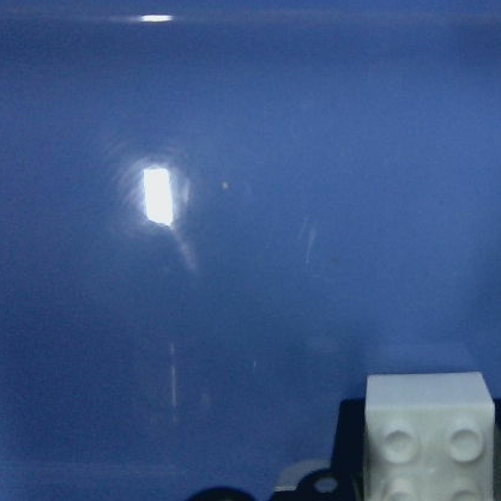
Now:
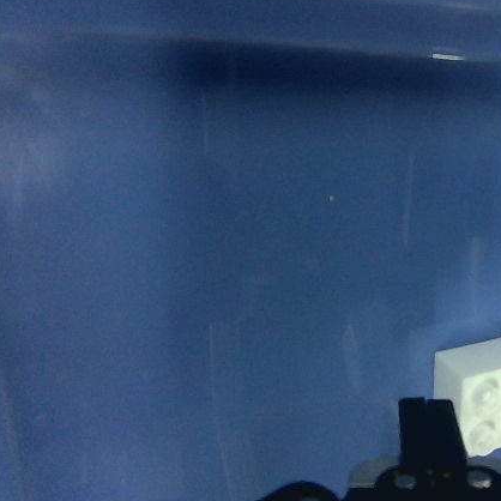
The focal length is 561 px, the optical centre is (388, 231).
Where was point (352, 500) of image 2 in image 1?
on the gripper
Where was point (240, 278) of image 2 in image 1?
[126, 276]
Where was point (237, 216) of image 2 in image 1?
[118, 206]
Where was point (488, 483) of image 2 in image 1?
on the gripper
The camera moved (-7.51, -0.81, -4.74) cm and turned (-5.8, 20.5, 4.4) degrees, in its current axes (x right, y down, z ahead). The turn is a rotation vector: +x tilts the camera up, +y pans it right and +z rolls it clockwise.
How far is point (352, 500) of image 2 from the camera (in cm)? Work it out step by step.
Match in image 1: it moves with the camera, so can't triangulate
Depth ≈ 10.4 cm
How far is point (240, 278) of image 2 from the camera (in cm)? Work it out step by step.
Match in image 1: (126, 276)
Lens distortion: small
With the camera's turn undone = (126, 276) rotated by (5.8, -20.5, -4.4) degrees = (-177, 258)
Disparity in x = -177 - 240 = -417 px
Pixels from centre = -177 - 388 = -565 px
Depth = (focal length * move right - pixels from centre * move ahead) / disparity = (561 * (-7.51) - (-565) * (-4.74)) / (-417) = (-4213.11 - 2678.1) / (-417) = -6891.21 / (-417) = 16.5 cm
